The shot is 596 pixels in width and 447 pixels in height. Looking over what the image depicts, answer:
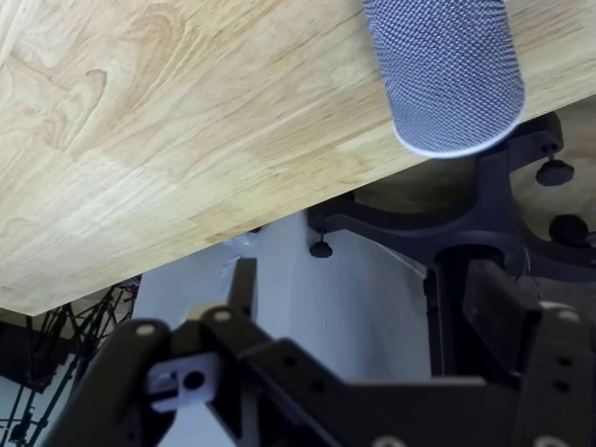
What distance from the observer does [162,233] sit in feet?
2.074

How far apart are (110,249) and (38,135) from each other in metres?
0.273

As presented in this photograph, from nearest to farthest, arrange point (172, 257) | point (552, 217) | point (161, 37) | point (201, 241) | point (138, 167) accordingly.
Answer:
1. point (161, 37)
2. point (138, 167)
3. point (201, 241)
4. point (172, 257)
5. point (552, 217)

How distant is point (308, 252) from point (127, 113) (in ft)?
4.020

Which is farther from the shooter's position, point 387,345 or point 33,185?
point 387,345

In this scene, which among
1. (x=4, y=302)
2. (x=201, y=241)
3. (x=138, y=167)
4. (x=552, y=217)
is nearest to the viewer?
(x=138, y=167)

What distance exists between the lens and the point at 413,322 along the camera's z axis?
2.068 meters

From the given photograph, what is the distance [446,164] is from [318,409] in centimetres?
161.6

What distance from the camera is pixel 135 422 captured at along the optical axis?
87 mm

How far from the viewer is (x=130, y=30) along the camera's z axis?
0.336m

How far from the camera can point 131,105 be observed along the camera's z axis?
40.7 centimetres

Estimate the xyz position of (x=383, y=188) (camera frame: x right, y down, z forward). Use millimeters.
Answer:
(322, -133, 1739)

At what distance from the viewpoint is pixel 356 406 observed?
0.079m

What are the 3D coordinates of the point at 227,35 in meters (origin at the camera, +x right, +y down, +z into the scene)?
(-0.052, -0.139, 0.336)

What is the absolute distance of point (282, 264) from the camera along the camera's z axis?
1.580 meters

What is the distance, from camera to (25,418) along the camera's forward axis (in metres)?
2.198

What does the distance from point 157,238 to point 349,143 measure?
1.128 feet

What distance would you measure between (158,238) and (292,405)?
0.602 metres

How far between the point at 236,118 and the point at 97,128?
14.2 centimetres

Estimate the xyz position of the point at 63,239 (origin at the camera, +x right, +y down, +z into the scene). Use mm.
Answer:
(-353, 24, 671)

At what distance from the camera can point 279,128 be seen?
16.66 inches

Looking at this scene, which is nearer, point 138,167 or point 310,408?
point 310,408

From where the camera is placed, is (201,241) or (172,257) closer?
(201,241)
